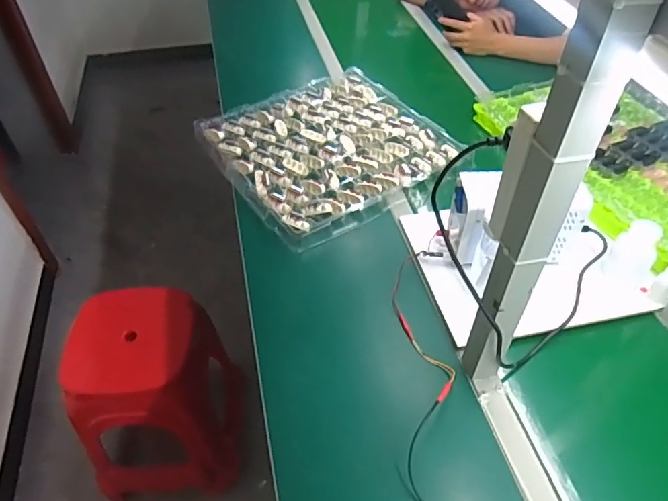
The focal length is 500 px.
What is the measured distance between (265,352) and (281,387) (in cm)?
6.2

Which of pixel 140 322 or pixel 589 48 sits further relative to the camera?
pixel 140 322

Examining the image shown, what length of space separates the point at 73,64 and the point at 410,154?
6.073ft

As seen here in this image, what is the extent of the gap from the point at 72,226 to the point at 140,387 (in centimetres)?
100.8

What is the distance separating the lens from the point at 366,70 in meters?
2.05

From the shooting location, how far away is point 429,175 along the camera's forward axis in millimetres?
1007

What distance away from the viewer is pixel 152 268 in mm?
1735

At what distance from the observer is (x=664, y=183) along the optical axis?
945mm

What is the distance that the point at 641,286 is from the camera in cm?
79.1

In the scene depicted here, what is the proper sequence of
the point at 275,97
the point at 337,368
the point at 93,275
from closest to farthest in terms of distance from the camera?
the point at 337,368, the point at 275,97, the point at 93,275

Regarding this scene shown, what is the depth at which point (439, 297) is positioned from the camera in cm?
81.3

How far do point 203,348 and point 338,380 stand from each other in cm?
51.0

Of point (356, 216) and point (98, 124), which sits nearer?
point (356, 216)

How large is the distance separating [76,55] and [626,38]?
236.0cm

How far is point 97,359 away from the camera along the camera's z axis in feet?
3.43

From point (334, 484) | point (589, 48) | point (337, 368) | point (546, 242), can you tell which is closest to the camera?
point (589, 48)

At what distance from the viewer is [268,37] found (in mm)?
1504

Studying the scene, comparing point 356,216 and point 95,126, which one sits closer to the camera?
point 356,216

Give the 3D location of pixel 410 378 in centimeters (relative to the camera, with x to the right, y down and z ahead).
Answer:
(11.1, 18.6, 73.1)

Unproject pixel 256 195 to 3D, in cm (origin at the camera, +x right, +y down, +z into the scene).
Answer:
(-14.9, -10.6, 96.2)

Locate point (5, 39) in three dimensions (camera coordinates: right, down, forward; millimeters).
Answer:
(-1138, -729, 1736)

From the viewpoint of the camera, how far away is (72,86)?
216.9 cm

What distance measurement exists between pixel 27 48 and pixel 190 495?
156.9cm
